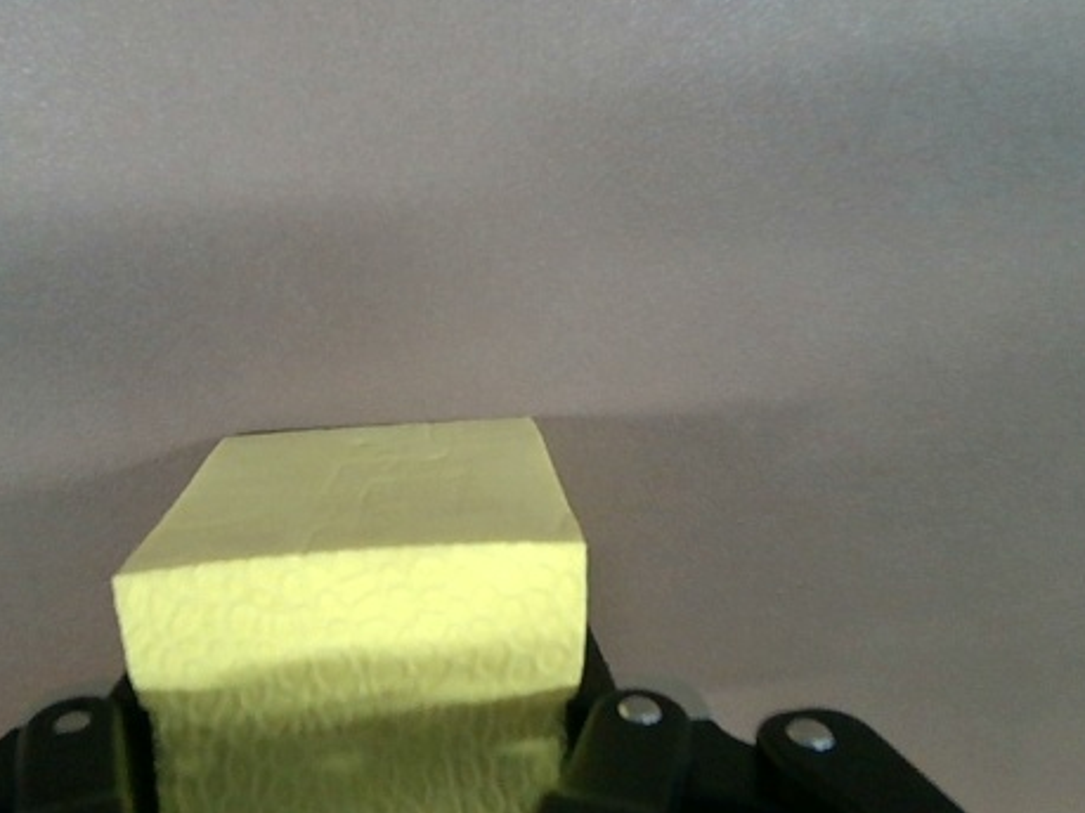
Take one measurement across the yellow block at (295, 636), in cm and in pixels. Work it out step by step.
Physical size ≈ 5.8 cm
Opposite edges: (124, 636), (582, 636)
Apparent size = 582 - 124 = 458 px
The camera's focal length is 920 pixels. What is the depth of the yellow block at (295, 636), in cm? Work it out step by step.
Depth = focal length · physical size / apparent size = 920 · 5.8 / 458 = 11.7 cm
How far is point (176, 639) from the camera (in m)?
0.11
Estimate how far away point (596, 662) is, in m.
0.13
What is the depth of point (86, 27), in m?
0.16
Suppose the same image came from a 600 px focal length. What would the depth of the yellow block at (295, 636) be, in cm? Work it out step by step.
Depth = focal length · physical size / apparent size = 600 · 5.8 / 458 = 7.6 cm
